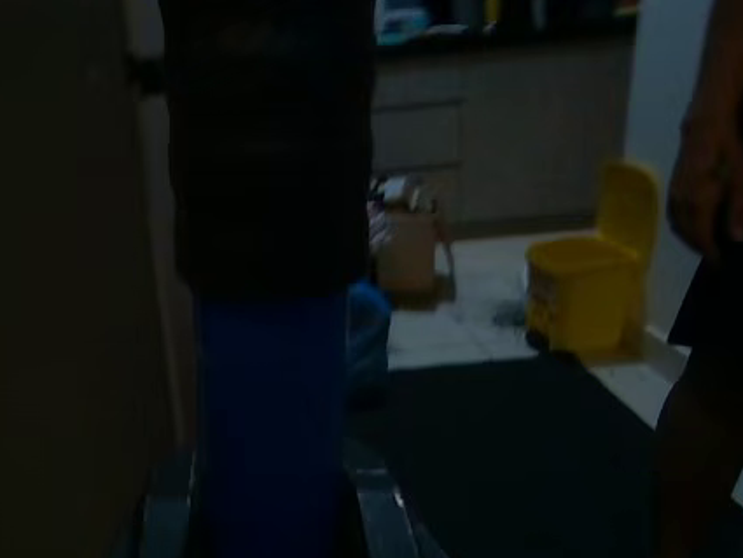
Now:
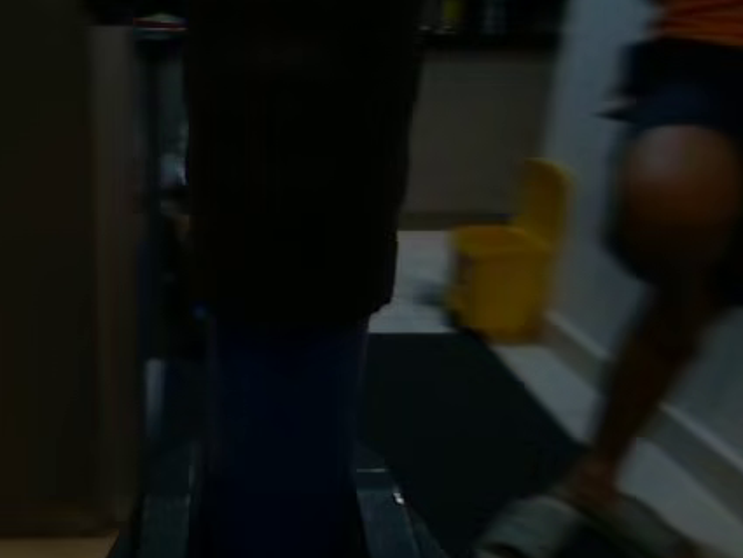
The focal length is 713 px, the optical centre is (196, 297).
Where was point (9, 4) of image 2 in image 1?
[54, 81]
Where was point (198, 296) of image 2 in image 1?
on the gripper
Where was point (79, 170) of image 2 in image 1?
[143, 251]
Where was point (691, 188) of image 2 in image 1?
out of view
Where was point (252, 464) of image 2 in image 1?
on the gripper
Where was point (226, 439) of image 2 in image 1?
on the gripper
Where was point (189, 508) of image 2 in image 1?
on the gripper
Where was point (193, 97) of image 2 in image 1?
on the gripper
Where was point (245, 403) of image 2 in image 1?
on the gripper
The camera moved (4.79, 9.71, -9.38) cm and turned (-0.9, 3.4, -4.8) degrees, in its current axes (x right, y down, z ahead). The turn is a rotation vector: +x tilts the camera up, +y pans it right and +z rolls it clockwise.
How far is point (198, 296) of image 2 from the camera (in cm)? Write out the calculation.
Match in image 1: it moves with the camera, so can't triangulate
Estimated depth ≈ 6.9 cm
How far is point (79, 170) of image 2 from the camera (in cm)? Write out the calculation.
Match in image 1: (143, 251)
Lens distortion: small
Without the rotation = (143, 251) rotated by (0.9, -3.4, 4.8) degrees = (105, 233)
Parallax in y = 233 - 170 = 63 px
Pixels from centre = 233 - 297 = -64 px
Depth = (focal length × move down - pixels from centre × move ahead) / parallax = (713 × 9.71 - (-64) × (-9.38)) / 63 = (6923.23 - 600.32) / 63 = 6322.91 / 63 = 100.4 cm
